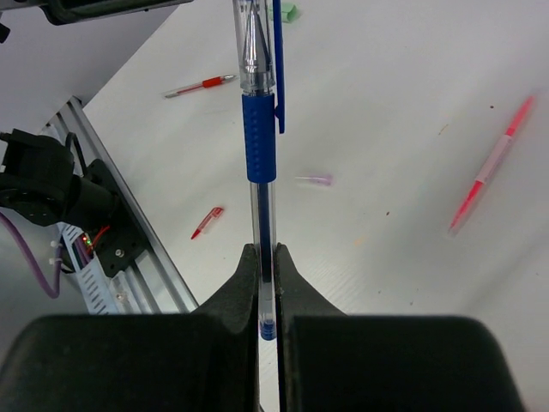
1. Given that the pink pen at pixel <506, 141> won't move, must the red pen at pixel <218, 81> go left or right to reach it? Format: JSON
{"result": "right"}
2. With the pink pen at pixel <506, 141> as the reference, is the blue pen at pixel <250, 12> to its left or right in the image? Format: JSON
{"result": "left"}
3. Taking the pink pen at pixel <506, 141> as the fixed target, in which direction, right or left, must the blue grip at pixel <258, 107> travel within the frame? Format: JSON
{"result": "right"}
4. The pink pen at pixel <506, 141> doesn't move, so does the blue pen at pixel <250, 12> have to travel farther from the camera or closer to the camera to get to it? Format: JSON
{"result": "farther"}
